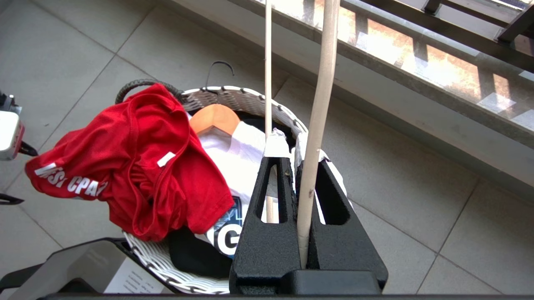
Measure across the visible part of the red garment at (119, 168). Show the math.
Actual size ≈ 21.4 cm
Opposite edges: (92, 120), (161, 239)
Size in the image = sqrt((161 - 92)^2 + (239 - 120)^2) = 138 px
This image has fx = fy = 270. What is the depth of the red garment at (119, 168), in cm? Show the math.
Depth = focal length * actual size / size in the image = 270 * 21.4 / 138 = 41.9 cm
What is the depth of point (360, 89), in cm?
68.1
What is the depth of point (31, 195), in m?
0.883
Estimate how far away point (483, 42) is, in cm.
45.5
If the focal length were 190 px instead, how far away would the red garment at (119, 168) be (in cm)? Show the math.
Depth = focal length * actual size / size in the image = 190 * 21.4 / 138 = 29.5 cm
